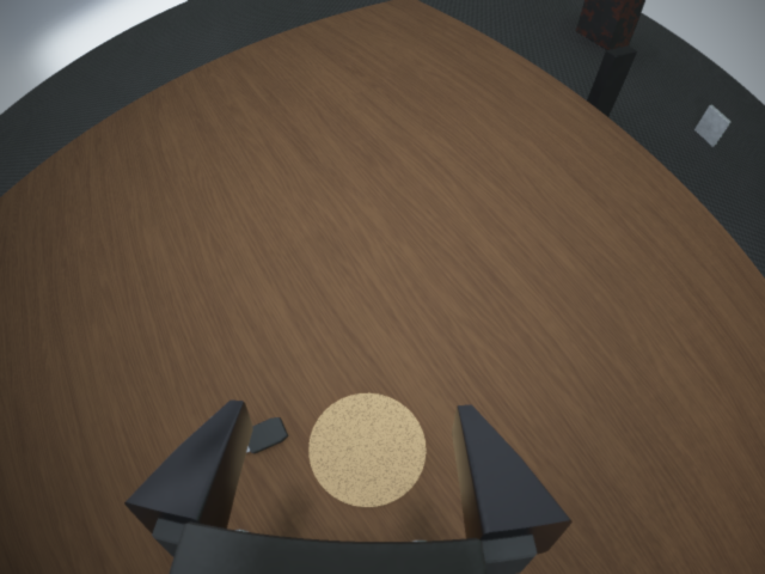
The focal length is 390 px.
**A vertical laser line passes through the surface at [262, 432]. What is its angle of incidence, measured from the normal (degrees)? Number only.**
0

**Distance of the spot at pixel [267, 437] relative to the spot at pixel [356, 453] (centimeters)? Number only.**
6.7

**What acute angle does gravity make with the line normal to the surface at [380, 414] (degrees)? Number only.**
0

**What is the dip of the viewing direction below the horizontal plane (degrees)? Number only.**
63

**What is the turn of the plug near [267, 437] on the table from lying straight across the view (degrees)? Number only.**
27

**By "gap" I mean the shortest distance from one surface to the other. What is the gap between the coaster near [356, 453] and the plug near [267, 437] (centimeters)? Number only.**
1.7

